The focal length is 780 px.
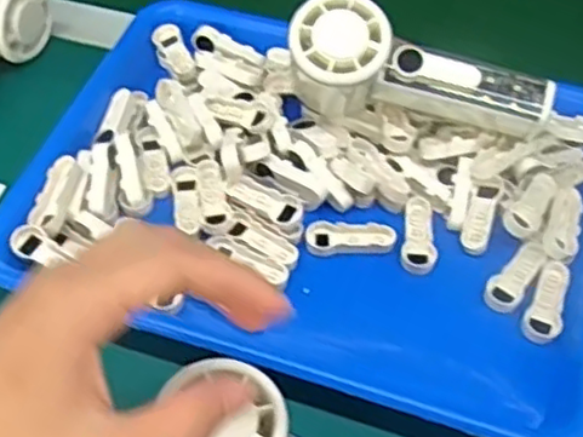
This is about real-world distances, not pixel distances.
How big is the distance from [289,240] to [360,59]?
0.360 feet

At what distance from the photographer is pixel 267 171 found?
47.2 cm

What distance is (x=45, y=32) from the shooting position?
1.815ft

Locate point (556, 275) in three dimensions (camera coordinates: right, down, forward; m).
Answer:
(0.147, 0.032, 0.435)

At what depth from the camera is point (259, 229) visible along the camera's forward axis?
45.6cm

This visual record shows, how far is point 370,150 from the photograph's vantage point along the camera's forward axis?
18.94 inches

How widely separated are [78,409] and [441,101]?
317 mm

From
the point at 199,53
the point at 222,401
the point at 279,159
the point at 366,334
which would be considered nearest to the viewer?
the point at 222,401

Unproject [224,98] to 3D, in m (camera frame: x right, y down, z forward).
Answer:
(-0.043, -0.077, 0.501)

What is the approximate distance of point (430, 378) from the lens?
401mm

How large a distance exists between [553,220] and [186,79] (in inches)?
9.85

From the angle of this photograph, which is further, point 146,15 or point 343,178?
point 146,15

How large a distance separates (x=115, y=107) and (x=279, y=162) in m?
0.119

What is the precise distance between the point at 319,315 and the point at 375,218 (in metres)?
0.074

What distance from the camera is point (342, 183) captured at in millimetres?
460

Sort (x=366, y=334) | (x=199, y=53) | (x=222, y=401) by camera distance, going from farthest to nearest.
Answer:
1. (x=199, y=53)
2. (x=366, y=334)
3. (x=222, y=401)

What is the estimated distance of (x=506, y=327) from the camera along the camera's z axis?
1.390 feet

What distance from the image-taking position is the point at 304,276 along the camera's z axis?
440mm

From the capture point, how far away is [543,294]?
0.430m

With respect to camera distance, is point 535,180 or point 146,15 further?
point 146,15

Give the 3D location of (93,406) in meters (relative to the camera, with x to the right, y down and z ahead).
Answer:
(-0.062, 0.059, 0.244)

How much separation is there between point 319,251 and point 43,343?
230 mm

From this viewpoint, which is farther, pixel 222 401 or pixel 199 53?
pixel 199 53
